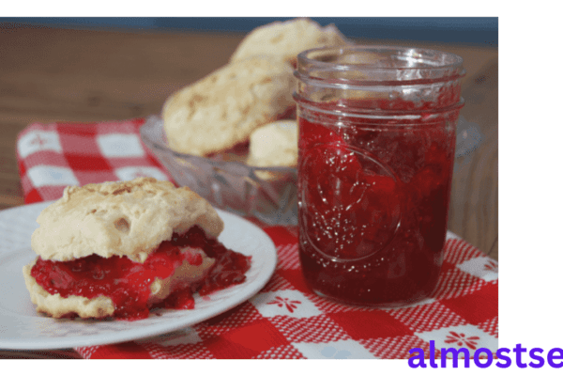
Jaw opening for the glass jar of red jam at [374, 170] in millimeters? 63 millimetres.
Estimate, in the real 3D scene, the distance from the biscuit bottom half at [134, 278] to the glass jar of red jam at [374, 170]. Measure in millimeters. 106 millimetres.
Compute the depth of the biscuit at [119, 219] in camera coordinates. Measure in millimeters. 346 millimetres.
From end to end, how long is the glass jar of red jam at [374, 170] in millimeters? 106 millimetres.
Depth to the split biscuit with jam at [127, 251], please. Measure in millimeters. 338 millimetres.
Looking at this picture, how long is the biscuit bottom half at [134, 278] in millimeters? 89 millimetres.
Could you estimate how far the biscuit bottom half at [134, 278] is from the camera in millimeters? 344 millimetres.
